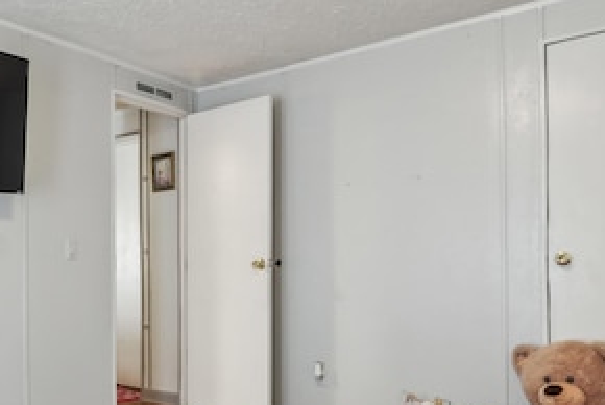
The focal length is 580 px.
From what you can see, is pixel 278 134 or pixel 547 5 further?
pixel 278 134

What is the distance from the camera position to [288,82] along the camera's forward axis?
4099 mm

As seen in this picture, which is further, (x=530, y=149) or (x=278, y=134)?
(x=278, y=134)

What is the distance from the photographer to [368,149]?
3.79 m

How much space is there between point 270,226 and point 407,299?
95cm

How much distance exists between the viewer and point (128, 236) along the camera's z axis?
4.70 m

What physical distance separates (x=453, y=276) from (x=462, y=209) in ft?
1.22

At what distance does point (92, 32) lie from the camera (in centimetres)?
324

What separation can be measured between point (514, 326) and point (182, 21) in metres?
2.38

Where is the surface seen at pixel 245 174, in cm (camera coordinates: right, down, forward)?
(-41, -18, 397)

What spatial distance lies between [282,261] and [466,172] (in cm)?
126

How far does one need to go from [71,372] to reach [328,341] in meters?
1.63

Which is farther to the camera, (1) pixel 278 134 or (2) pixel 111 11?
(1) pixel 278 134

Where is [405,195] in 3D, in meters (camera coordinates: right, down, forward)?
(0.56, -0.02, 3.65)

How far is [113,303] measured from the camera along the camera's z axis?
3535 millimetres

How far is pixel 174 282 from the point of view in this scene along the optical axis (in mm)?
4335

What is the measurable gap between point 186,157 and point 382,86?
144 centimetres

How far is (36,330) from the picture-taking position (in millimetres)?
2989

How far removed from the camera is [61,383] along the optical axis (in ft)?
10.2

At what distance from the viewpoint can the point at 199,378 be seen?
4039mm

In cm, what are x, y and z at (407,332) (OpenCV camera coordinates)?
(59, 78, 356)
